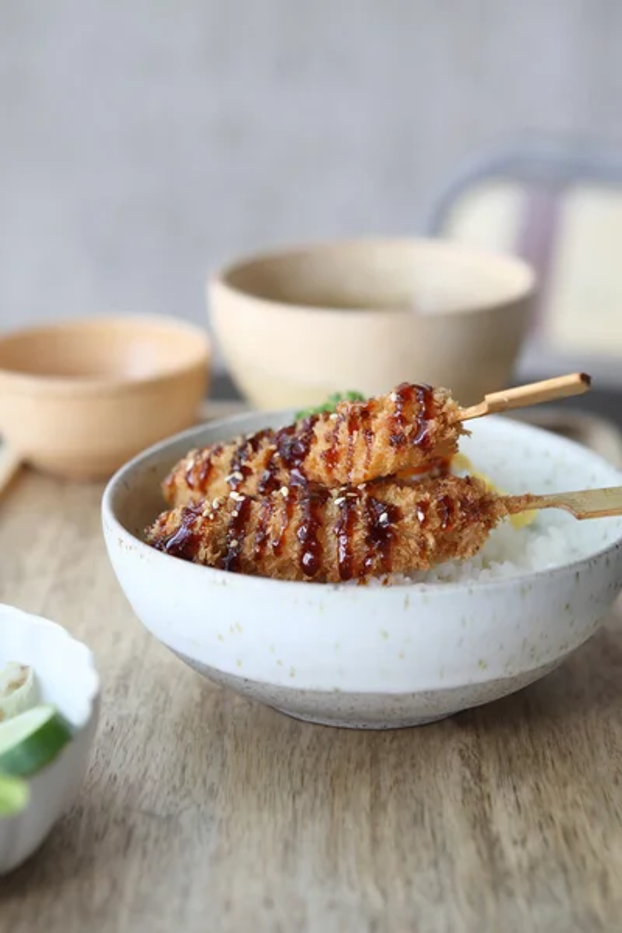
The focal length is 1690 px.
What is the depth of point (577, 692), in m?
0.544
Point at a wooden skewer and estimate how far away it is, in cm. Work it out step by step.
Position in the image: (529, 395)
Edge pixels: (461, 414), (591, 380)
Apparent size = √((591 - 461)² + (414 - 380)²) = 134 px
Real size ≈ 4.0 cm
Depth = focal length × real size / apparent size = 1690 × 4.0 / 134 = 50.4 cm
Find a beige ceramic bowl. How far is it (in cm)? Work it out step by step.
Position in the image: (370, 321)
Edge pixels: (215, 327), (529, 311)
Apparent size = √((529 - 215)² + (327 - 311)²) = 314 px
Real size ≈ 12.9 cm
Depth = focal length × real size / apparent size = 1690 × 12.9 / 314 = 69.4 cm
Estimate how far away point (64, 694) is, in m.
0.480
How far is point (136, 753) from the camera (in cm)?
51.3
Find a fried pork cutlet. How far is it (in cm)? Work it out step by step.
Position in the image: (333, 529)
Edge pixels: (146, 538), (526, 507)
Apparent size = √((526 - 146)² + (538 - 507)²) = 381 px
Real size ≈ 11.4 cm
Depth = focal length × real size / apparent size = 1690 × 11.4 / 381 = 50.6 cm
